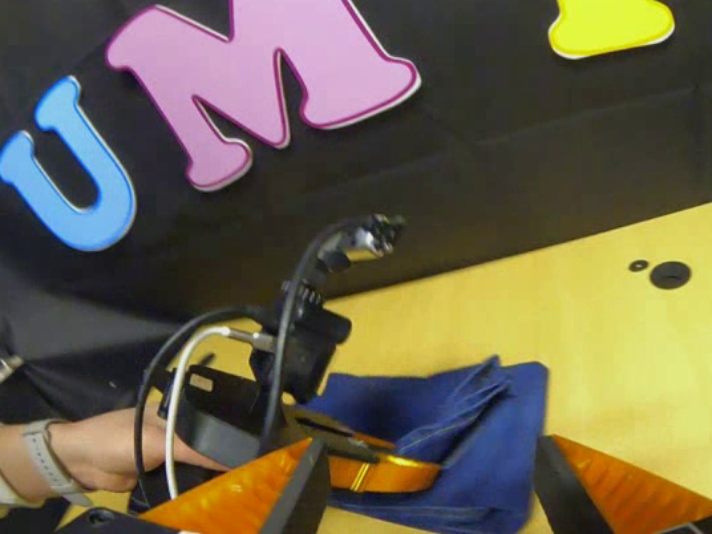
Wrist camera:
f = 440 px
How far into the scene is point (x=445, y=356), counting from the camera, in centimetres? I'd say 53.9 cm.
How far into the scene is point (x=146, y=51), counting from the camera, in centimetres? I'd say 48.6 cm.
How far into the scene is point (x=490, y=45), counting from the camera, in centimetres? I'd say 40.5 cm.
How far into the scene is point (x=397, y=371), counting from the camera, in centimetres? I'd say 55.9 cm.
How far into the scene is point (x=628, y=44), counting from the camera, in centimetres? I'd say 35.1 cm.
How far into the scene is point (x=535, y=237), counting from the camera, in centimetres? I'd say 57.8 cm.
